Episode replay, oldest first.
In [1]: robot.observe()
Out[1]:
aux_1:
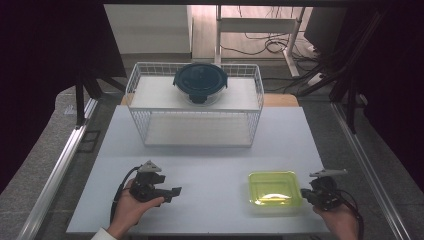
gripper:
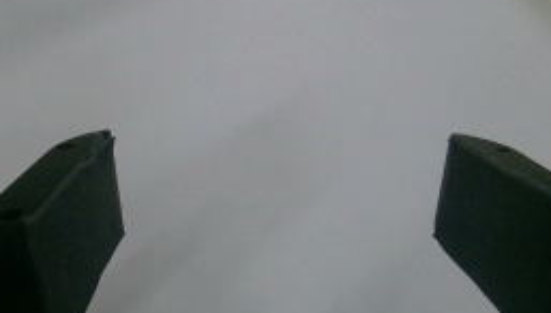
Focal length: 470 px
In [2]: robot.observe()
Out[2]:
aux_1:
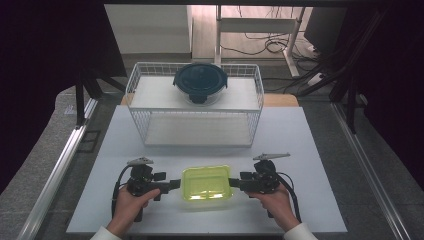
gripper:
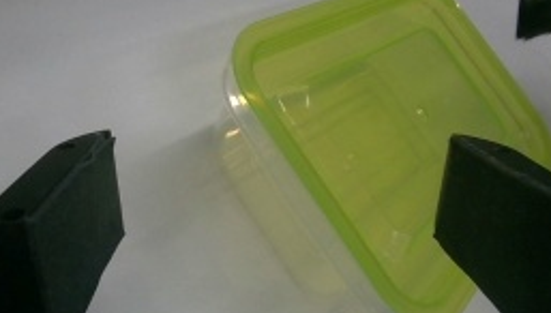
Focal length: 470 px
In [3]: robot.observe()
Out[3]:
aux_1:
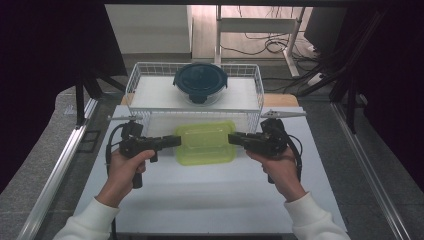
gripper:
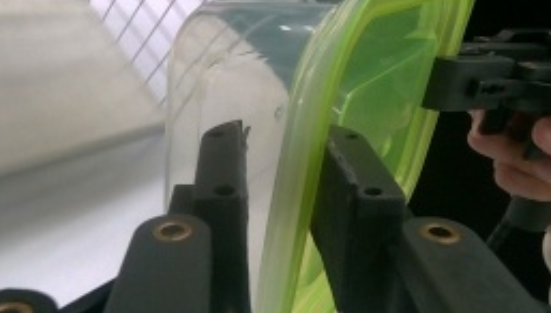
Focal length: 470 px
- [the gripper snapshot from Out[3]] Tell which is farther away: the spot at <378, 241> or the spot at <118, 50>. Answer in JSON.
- {"answer": "spot at <118, 50>"}
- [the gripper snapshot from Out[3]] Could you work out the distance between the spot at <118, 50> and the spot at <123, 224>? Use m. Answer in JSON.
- {"answer_m": 0.178}
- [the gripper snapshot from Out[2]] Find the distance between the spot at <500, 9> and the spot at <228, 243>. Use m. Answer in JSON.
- {"answer_m": 0.336}
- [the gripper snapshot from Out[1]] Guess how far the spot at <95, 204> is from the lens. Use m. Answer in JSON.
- {"answer_m": 0.092}
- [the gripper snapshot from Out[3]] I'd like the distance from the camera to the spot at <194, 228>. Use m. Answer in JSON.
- {"answer_m": 0.075}
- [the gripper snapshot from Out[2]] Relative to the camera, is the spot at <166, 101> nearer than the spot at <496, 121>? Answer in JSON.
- {"answer": true}
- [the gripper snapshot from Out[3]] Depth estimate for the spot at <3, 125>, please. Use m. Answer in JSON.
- {"answer_m": 0.301}
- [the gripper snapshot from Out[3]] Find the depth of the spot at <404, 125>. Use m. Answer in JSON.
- {"answer_m": 0.225}
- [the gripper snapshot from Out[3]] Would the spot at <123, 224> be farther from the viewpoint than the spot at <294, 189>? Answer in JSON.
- {"answer": true}
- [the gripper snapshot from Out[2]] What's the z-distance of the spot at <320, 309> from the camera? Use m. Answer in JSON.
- {"answer_m": 0.177}
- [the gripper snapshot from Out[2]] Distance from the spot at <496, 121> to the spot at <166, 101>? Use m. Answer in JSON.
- {"answer_m": 0.152}
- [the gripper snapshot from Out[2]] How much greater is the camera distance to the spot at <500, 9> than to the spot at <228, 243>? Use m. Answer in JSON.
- {"answer_m": 0.224}
